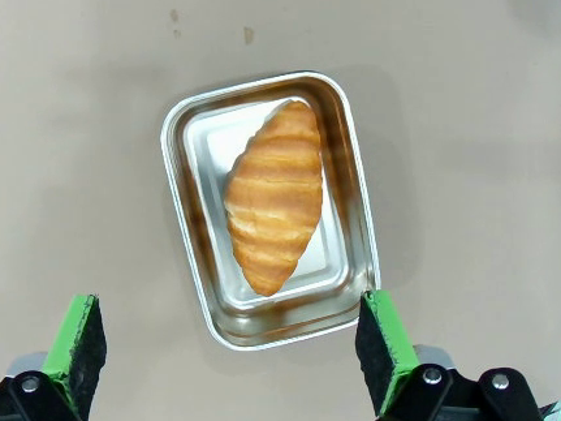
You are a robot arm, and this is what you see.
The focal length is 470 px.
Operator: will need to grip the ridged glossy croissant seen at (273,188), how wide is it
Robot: about 6.8 centimetres
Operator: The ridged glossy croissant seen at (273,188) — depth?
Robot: about 32.0 centimetres
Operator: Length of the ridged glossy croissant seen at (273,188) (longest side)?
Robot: about 13.1 centimetres
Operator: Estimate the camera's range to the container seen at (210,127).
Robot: about 35.5 centimetres
